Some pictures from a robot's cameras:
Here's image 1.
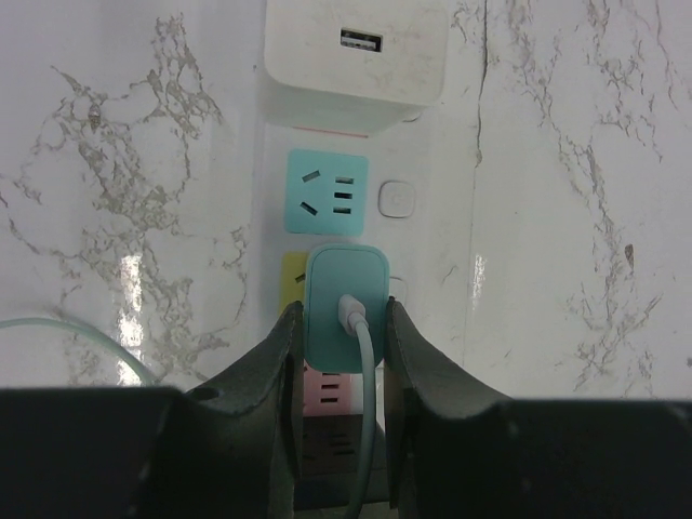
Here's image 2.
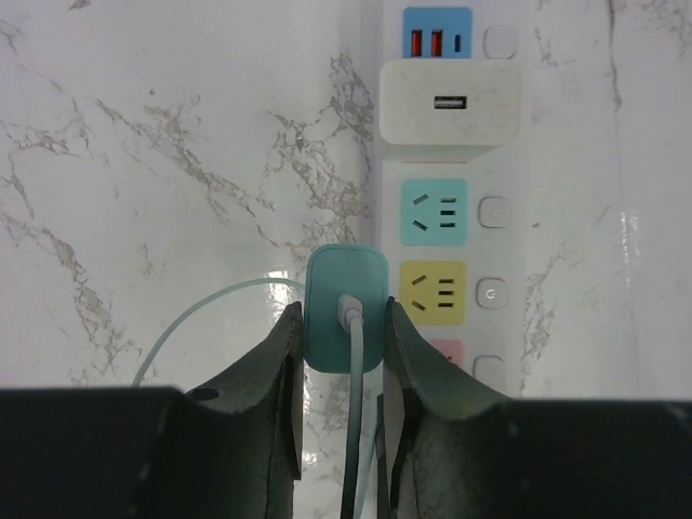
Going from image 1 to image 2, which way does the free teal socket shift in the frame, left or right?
right

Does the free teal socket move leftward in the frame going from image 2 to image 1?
yes

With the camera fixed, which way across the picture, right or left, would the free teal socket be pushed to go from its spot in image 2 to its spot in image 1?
left

